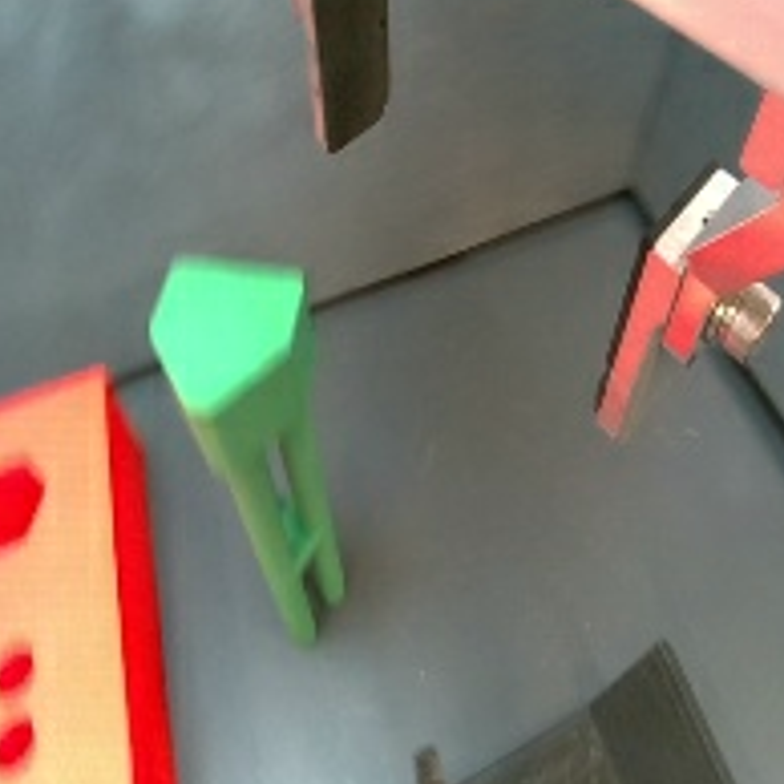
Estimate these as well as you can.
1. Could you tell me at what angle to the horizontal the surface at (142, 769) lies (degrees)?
Approximately 90°.
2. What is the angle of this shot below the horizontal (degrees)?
Approximately 55°.
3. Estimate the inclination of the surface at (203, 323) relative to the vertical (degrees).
Approximately 88°.
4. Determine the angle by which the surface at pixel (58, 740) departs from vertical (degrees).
Approximately 90°.
